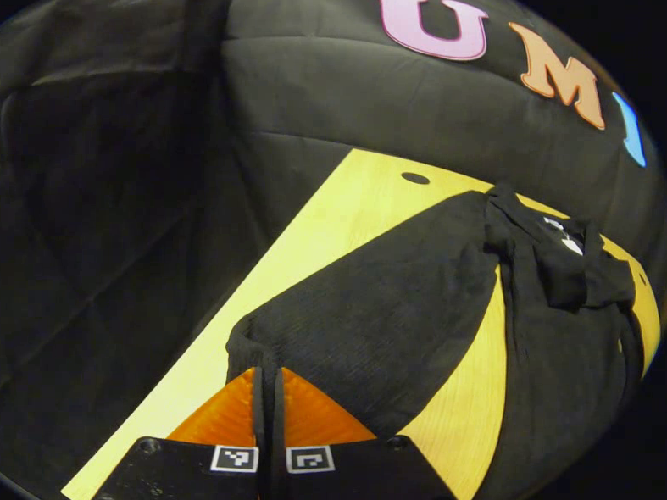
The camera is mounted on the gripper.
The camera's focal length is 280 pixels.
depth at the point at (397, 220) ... 30.5cm
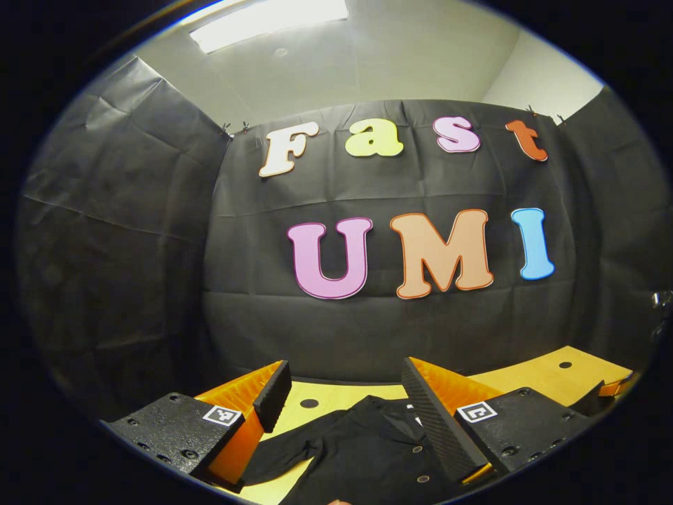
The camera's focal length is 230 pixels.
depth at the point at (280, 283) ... 76.1cm
